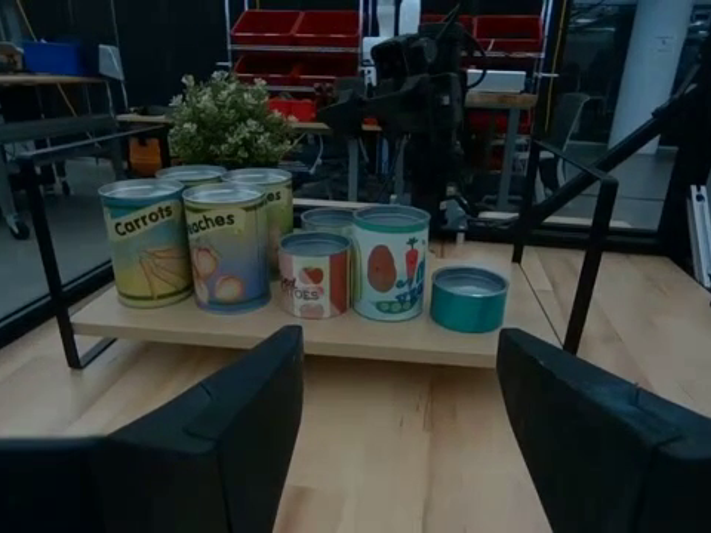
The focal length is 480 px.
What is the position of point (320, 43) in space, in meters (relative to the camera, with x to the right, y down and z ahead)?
(-0.300, -1.921, 4.148)

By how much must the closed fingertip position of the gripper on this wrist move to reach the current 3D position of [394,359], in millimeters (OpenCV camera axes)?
(17, 51, 256)

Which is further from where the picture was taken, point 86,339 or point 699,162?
point 699,162

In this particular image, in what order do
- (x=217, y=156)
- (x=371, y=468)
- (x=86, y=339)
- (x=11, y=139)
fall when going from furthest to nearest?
(x=11, y=139) → (x=217, y=156) → (x=86, y=339) → (x=371, y=468)

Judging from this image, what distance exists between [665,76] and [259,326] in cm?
511.1

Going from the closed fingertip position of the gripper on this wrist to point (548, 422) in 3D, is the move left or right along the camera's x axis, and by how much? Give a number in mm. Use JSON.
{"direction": "right", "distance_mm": 21}

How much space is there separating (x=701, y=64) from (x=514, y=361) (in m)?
0.71

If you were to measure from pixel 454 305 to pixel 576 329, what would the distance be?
0.09 m

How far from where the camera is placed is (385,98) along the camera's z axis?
0.54 meters

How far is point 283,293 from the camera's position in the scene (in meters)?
0.41

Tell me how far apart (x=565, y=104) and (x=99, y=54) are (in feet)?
11.95

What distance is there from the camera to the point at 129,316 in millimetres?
402

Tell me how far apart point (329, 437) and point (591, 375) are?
0.921ft

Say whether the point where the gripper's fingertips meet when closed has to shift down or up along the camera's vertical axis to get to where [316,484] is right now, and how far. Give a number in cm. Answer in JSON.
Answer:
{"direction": "down", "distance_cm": 11.5}

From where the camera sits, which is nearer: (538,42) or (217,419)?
(217,419)

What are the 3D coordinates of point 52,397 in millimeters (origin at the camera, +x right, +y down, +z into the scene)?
(-229, 99, 365)

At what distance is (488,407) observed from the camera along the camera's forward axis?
14.43 inches

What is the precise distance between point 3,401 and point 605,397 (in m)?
0.42

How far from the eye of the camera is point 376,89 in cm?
57.9

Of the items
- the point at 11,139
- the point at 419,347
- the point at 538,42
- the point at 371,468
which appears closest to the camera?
the point at 371,468

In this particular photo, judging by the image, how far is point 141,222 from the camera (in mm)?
388

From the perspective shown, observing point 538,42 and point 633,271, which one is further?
point 538,42

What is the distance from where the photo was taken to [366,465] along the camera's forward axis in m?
0.31

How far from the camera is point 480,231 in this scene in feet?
2.43

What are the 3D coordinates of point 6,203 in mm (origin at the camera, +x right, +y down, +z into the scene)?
(-2226, -401, 3092)

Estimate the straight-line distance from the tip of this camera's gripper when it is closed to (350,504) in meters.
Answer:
0.21

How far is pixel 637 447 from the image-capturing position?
0.06 m
